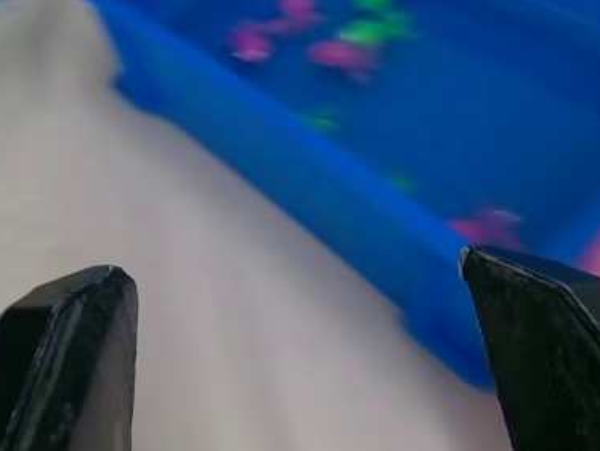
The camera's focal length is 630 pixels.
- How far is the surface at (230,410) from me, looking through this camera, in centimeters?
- Roughly 26.4 cm from the viewpoint.
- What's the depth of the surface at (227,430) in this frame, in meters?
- It's about 0.259 m away.
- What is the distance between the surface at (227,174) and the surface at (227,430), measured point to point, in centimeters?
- It's about 14.3 cm.
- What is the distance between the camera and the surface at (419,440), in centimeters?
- 24.9 cm, roughly.
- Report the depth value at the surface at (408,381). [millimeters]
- About 263 mm.
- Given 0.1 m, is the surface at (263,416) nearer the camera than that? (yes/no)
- No.
